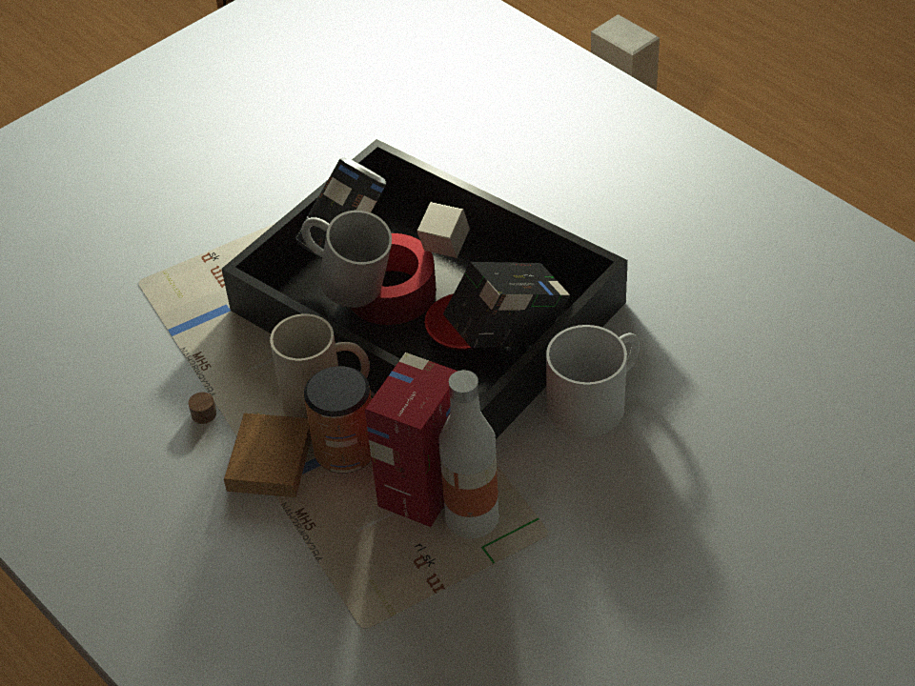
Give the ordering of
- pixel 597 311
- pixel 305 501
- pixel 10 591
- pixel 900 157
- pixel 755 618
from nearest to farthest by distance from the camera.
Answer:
pixel 755 618
pixel 305 501
pixel 597 311
pixel 10 591
pixel 900 157

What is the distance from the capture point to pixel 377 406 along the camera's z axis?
1.71 meters

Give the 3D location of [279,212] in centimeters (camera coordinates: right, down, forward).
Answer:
(-23.9, -17.5, 217.2)

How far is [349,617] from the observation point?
1.73m

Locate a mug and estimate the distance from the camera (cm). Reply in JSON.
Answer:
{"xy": [588, 363], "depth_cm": 192.4}

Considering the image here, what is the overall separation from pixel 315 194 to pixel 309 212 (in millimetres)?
25

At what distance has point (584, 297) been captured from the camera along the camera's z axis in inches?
76.14

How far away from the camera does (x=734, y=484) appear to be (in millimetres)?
1830

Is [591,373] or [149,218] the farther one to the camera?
[149,218]

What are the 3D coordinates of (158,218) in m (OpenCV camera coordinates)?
(-0.402, -0.167, 2.175)

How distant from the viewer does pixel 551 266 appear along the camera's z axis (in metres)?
2.06

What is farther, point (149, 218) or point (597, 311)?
point (149, 218)

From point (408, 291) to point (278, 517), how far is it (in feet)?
1.11

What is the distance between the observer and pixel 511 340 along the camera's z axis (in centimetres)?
192.5

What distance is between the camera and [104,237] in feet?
7.07

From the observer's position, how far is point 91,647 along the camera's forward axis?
172.2cm

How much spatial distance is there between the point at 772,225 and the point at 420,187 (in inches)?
18.24

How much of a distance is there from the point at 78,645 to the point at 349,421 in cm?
37.6
